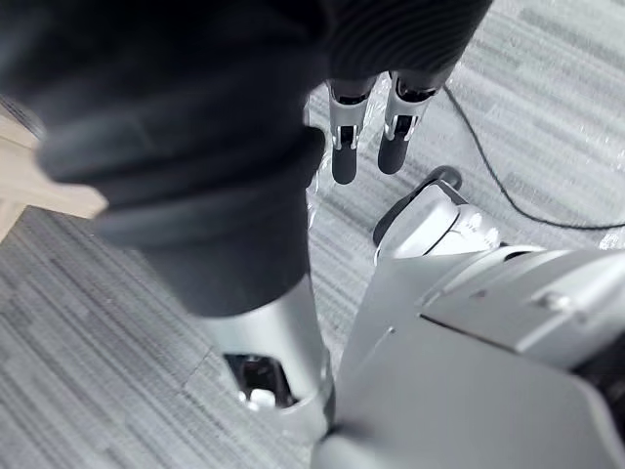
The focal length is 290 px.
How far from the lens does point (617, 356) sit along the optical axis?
66mm

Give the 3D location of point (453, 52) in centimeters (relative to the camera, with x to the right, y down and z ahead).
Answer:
(3.9, -5.1, 7.6)

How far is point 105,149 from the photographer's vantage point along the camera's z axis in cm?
4.3

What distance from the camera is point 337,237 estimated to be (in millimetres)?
555

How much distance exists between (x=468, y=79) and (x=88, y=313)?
2.956ft

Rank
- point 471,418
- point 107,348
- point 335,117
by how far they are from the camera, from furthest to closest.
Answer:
point 107,348 > point 335,117 > point 471,418

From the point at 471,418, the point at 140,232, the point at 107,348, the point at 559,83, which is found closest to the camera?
the point at 140,232

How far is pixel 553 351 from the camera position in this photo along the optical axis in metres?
0.073

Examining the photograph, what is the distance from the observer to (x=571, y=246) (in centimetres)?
49.1

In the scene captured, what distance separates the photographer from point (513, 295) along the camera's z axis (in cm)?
9.6

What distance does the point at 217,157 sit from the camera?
0.146 feet

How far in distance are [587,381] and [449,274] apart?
7.9 cm

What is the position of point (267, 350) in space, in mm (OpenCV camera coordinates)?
(-8, 23, 65)

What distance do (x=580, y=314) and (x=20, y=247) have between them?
0.959 meters

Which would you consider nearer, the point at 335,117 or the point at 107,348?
the point at 335,117

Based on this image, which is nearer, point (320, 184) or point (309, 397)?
point (309, 397)

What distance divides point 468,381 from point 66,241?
2.698 feet

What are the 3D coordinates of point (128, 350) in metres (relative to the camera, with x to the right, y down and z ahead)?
(-0.368, 0.216, 0.610)

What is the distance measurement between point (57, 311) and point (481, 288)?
0.831m

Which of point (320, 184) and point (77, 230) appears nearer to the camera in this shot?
point (320, 184)

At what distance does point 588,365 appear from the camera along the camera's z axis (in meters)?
0.067

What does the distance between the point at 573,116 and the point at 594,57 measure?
0.395ft

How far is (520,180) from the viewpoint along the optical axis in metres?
0.512
